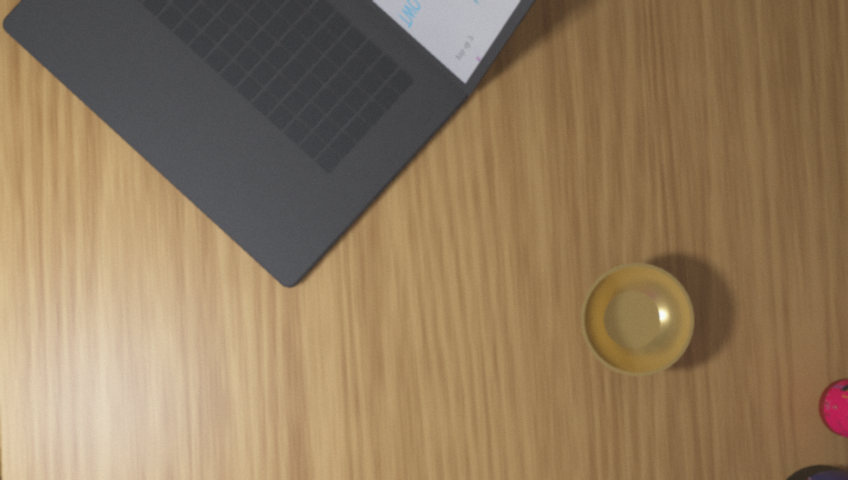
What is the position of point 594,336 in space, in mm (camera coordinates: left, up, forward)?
(-148, -84, 1053)

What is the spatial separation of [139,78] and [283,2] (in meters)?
0.144

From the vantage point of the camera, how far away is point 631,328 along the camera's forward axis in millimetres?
1064

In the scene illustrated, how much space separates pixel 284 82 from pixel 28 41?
9.07 inches

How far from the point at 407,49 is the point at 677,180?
266 millimetres

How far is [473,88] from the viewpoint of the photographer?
3.482 feet

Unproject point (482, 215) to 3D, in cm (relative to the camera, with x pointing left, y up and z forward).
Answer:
(-5.2, 2.2, 107.6)

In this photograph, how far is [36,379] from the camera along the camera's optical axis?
3.507ft

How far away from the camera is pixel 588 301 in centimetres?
104.4

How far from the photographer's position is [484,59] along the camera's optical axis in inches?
40.48

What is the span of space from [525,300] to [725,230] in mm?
187

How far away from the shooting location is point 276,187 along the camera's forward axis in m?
1.067

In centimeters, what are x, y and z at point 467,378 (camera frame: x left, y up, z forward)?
(-3.8, -12.2, 106.7)

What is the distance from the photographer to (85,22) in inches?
42.43

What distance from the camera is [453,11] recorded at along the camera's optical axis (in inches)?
39.89

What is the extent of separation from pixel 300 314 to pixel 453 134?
20.9cm

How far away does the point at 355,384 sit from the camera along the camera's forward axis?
3.500 feet

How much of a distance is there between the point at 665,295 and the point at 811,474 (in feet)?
0.632
